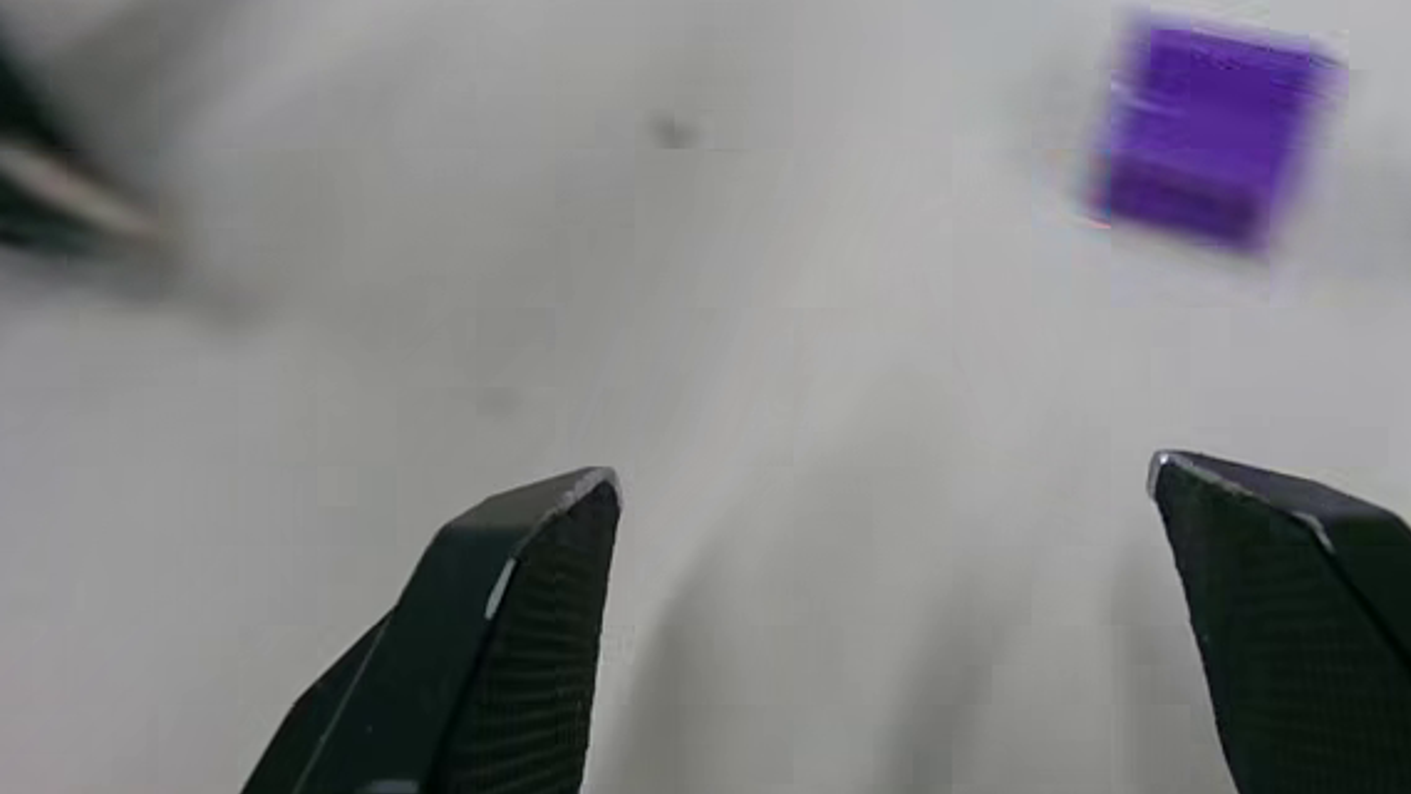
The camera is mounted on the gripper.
(1) gripper aperture needed for the purple blocks?
Solution: 3.1cm.
(2) What is the distance between the camera and the purple blocks?
Solution: 15.7cm.
